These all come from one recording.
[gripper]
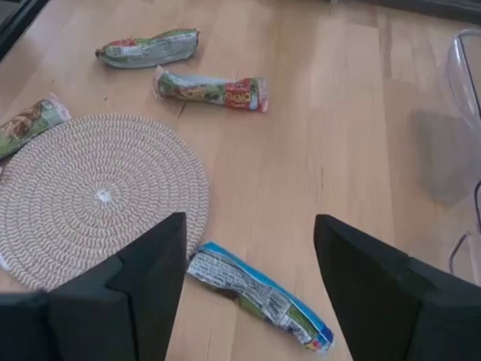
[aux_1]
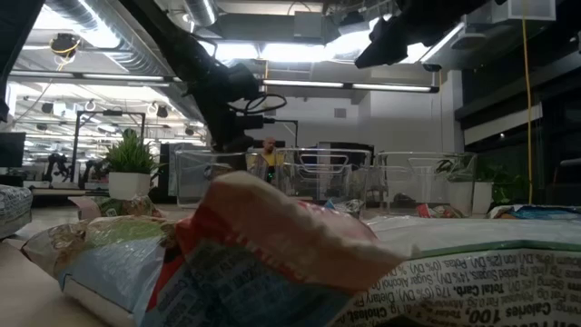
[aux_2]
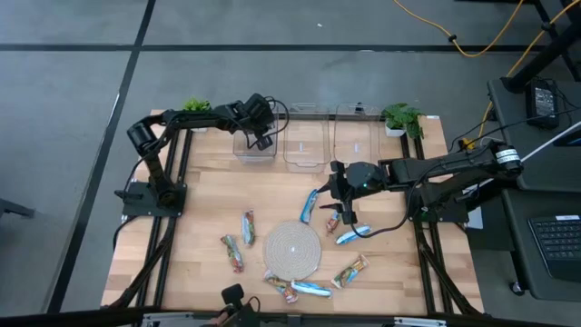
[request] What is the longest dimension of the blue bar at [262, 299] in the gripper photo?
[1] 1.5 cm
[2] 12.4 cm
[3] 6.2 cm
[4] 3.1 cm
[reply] 2
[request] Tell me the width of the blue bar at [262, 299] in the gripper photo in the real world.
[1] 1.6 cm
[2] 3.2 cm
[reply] 2
